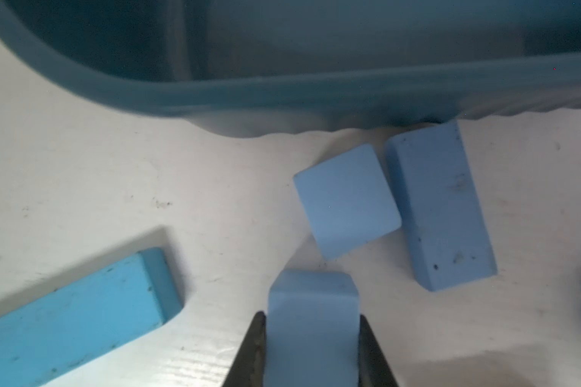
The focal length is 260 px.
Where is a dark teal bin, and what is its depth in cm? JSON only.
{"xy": [254, 46], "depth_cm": 11.9}
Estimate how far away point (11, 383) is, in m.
0.095
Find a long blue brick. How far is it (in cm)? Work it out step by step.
Position in the image: (11, 354)
Opposite edges: (40, 298), (73, 368)
Apparent size = sqrt((73 - 40)^2 + (368 - 298)^2) = 77 px
Physical size: about 2.8 cm
Distance from the camera = focal length * physical size / apparent size = 260 * 2.8 / 77 = 9.5 cm
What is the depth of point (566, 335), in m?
0.113
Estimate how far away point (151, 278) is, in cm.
9.9
